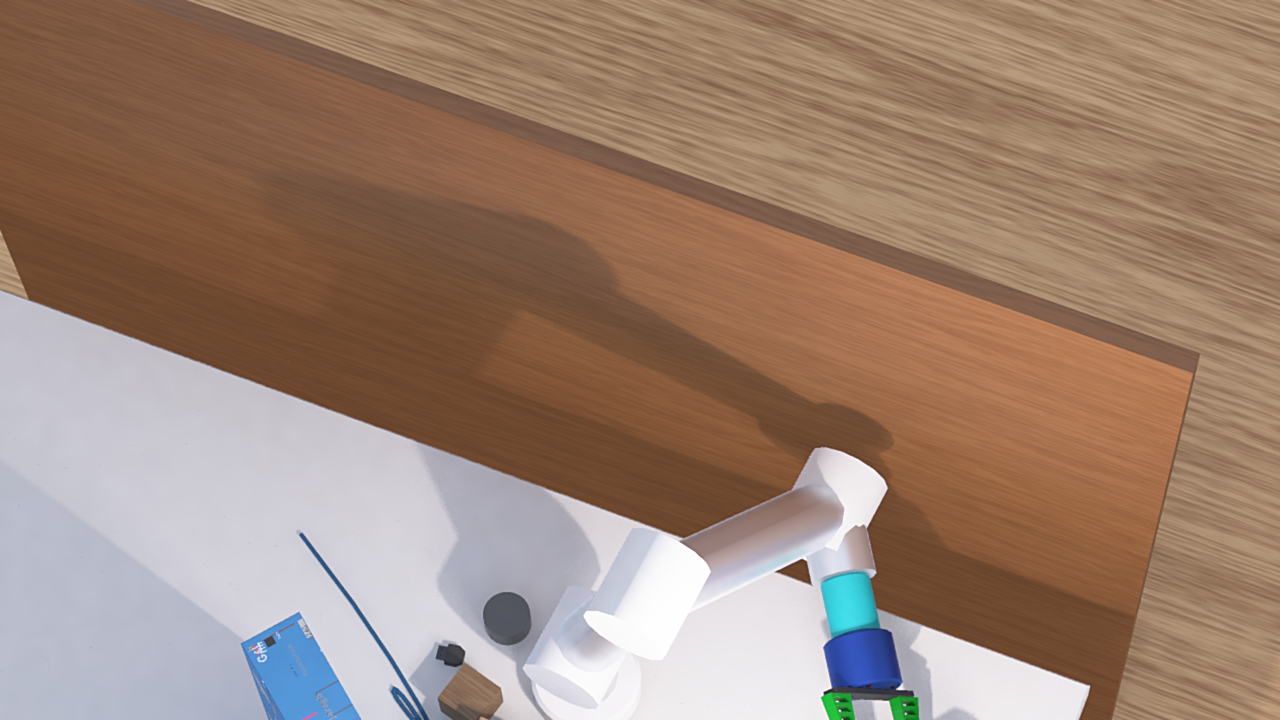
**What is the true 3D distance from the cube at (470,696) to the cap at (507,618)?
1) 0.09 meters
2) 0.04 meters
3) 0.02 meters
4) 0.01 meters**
1

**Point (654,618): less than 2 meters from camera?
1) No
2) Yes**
1

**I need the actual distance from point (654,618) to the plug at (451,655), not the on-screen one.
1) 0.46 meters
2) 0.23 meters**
1

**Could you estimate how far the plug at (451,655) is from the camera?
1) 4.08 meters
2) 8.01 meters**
1

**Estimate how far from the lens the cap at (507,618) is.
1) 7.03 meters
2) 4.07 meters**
2

